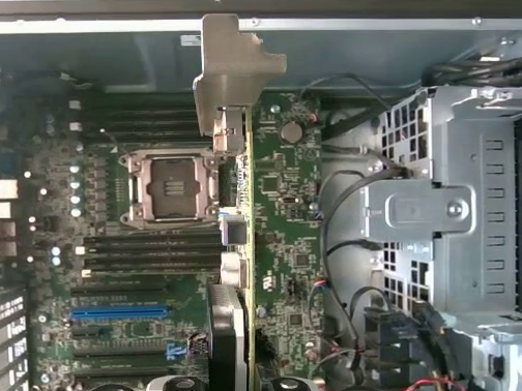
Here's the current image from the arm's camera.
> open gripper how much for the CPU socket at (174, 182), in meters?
Around 0.083 m, I'd say.
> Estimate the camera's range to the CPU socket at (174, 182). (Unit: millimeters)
Maybe 388 mm.
